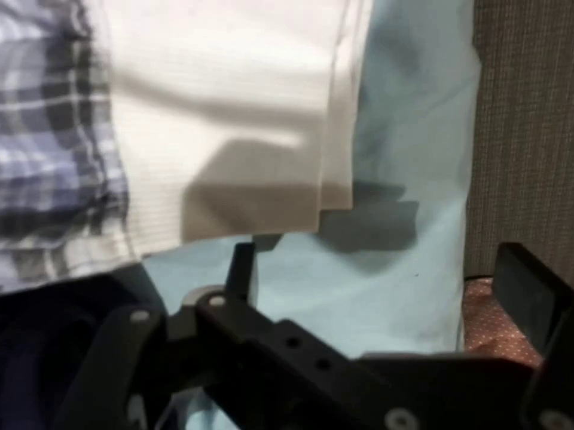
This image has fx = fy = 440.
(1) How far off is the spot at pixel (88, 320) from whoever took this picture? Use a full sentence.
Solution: The z-distance from the camera to the spot at pixel (88, 320) is 158 millimeters.
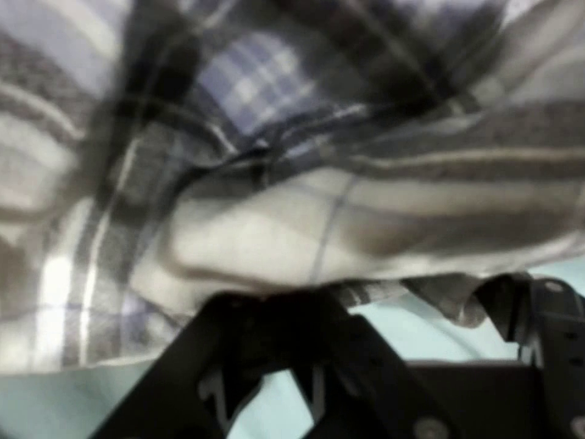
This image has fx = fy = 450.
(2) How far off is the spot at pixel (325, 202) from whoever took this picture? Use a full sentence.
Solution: The z-distance from the camera to the spot at pixel (325, 202) is 121 millimeters.
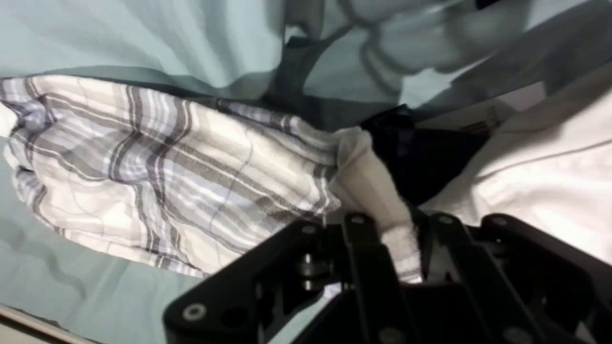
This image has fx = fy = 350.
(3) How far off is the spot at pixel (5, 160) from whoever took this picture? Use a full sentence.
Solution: The z-distance from the camera to the spot at pixel (5, 160) is 414 millimeters.
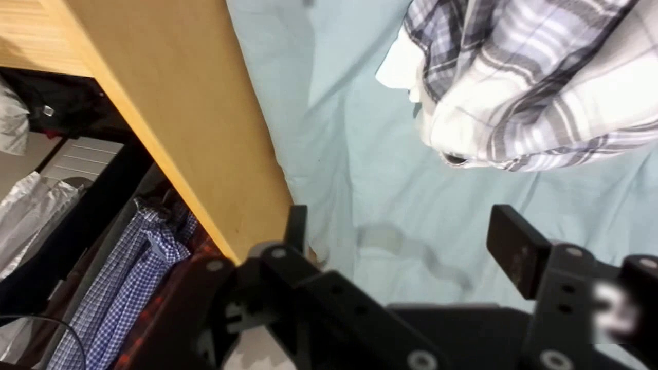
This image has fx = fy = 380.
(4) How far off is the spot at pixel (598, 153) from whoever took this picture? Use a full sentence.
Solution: The z-distance from the camera to the spot at pixel (598, 153) is 336 millimeters.
